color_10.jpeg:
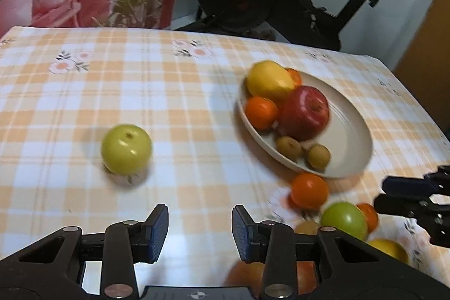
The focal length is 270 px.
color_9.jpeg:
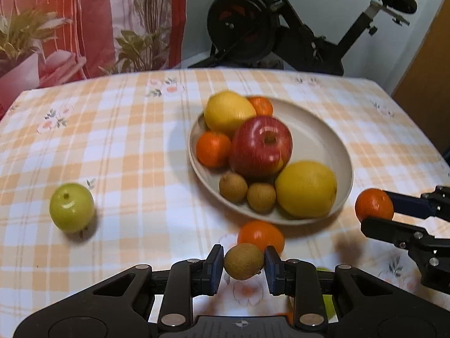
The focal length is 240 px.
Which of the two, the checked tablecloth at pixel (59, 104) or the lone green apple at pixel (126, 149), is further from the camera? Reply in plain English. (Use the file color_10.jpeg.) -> the checked tablecloth
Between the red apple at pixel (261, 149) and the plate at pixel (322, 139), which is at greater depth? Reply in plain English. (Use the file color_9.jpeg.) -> The more distant is the plate.
